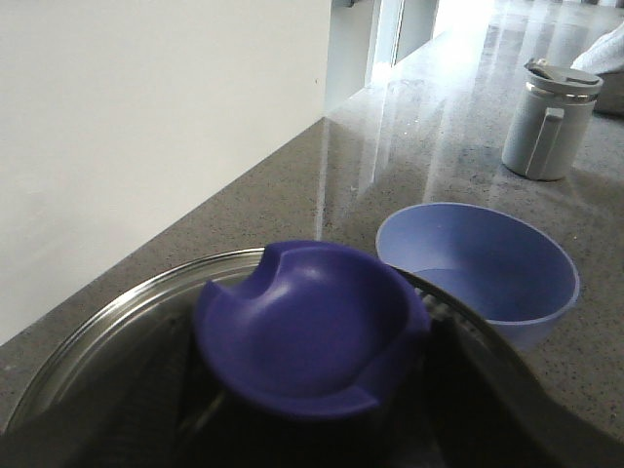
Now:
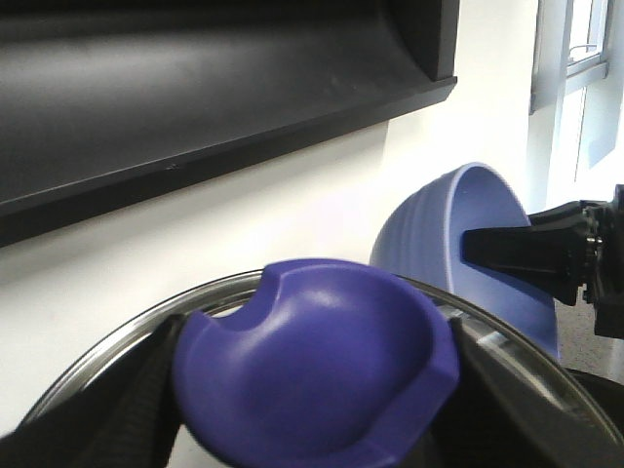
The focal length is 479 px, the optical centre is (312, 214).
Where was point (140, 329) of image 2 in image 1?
moved
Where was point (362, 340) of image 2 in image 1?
moved
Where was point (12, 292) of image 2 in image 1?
out of view
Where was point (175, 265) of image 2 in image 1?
out of view
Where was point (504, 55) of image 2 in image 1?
out of view
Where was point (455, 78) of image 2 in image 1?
out of view
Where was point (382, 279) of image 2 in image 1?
moved
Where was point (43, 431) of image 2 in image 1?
on the gripper
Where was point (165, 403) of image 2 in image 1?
on the gripper
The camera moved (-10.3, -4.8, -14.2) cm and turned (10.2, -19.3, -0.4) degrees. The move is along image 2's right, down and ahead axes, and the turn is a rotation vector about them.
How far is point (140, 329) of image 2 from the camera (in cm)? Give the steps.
In image 1: it moved, so can't triangulate
Estimated depth ≈ 16.6 cm
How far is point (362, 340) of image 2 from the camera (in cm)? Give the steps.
In image 1: it moved, so can't triangulate
Estimated depth ≈ 10.7 cm
